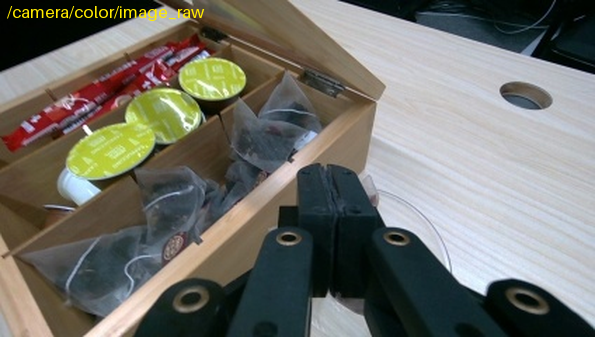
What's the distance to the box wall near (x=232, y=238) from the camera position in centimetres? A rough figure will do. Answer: 16
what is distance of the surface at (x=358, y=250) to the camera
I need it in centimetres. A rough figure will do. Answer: 8
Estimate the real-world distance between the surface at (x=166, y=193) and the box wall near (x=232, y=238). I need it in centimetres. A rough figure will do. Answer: 6
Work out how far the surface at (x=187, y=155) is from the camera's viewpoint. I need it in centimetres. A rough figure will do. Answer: 21
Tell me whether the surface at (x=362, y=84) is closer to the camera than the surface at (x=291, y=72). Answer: yes
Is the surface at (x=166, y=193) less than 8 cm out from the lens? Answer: no
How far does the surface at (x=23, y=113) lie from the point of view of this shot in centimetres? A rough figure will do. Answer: 24
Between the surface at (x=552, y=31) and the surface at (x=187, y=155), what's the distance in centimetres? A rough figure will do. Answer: 106
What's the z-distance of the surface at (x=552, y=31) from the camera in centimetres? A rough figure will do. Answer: 83
